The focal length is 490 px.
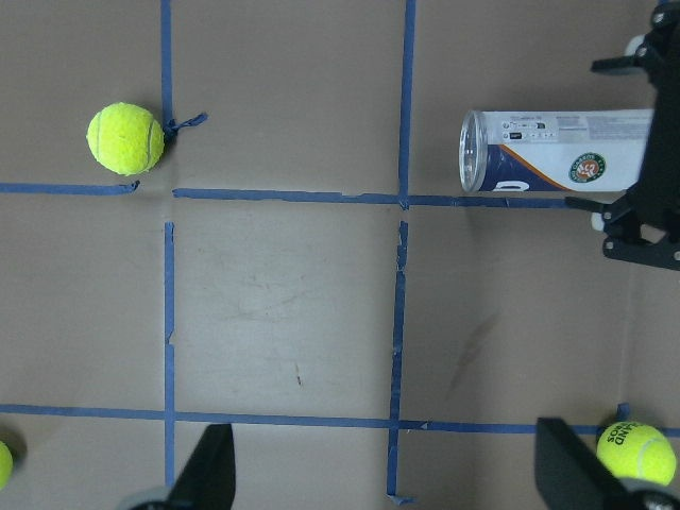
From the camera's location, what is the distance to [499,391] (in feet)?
1.71

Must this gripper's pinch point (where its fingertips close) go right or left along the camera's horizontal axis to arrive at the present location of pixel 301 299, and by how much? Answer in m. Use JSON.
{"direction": "left", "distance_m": 0.057}

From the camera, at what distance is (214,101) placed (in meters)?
0.49

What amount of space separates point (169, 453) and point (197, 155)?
1.055 ft

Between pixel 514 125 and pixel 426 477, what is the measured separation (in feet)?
1.23

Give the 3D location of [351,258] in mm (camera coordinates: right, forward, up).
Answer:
(7, 507, -5)

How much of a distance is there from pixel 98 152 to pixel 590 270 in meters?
0.49

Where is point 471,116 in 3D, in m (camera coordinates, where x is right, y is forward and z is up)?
(0.117, 0.453, 0.127)

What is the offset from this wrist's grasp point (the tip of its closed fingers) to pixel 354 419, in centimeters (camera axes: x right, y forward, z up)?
(-0.1, 36.5, -11.8)

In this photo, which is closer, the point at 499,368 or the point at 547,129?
the point at 547,129

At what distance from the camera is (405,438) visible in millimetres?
528

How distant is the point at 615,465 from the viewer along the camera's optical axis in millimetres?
476

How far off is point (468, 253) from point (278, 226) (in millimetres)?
196

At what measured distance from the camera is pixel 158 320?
518 mm

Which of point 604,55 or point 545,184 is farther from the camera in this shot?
point 604,55

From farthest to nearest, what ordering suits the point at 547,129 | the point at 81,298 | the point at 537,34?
the point at 81,298 > the point at 537,34 > the point at 547,129

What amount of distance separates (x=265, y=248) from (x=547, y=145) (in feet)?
0.93

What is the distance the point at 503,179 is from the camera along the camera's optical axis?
42.9 cm

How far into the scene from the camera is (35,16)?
0.48m

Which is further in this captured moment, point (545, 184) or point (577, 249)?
point (577, 249)

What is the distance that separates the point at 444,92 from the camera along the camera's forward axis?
487mm

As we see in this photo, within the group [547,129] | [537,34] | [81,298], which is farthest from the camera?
[81,298]

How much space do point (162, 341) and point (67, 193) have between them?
18.0 cm

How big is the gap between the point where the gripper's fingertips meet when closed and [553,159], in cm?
34.0

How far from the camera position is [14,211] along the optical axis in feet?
1.66

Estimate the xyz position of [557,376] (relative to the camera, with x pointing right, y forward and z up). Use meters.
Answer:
(0.224, 0.518, -0.129)

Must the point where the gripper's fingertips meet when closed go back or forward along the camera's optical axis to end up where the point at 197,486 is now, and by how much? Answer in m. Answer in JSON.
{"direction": "back", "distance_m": 0.048}
